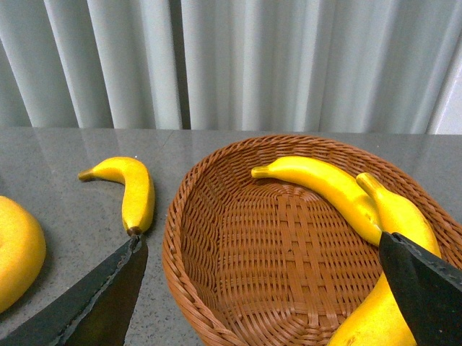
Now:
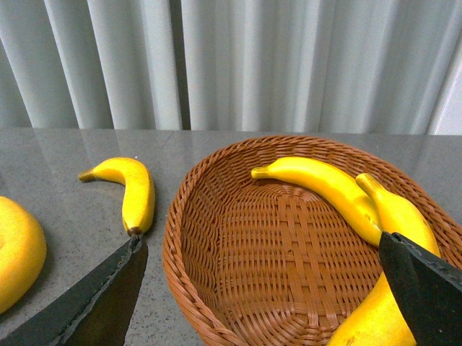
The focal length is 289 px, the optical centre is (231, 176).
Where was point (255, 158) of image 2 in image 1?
[255, 157]
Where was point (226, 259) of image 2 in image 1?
[226, 259]
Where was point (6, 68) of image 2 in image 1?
[5, 68]
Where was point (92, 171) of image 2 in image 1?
[91, 171]
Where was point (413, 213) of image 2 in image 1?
[414, 213]
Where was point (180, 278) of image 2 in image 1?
[180, 278]
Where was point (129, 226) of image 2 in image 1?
[129, 226]
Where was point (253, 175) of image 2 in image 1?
[253, 174]
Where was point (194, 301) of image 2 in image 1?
[194, 301]
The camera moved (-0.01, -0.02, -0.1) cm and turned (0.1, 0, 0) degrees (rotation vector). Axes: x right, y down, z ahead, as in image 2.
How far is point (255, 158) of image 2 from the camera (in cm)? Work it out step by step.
Match in image 1: (255, 157)
Lens distortion: small
Corrected for the turn = (255, 157) rotated by (-0.1, 0, 0) degrees = (255, 158)
Shift in x = 255 − 255 = 0 px, too small to triangulate
Depth ≈ 41.3 cm
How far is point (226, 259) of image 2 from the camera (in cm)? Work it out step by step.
Match in image 1: (226, 259)
Lens distortion: small
Corrected for the turn = (226, 259) rotated by (-0.1, 0, 0) degrees = (226, 260)
Shift in y = 260 − 259 = 1 px, too small to triangulate
Depth ≈ 29.0 cm
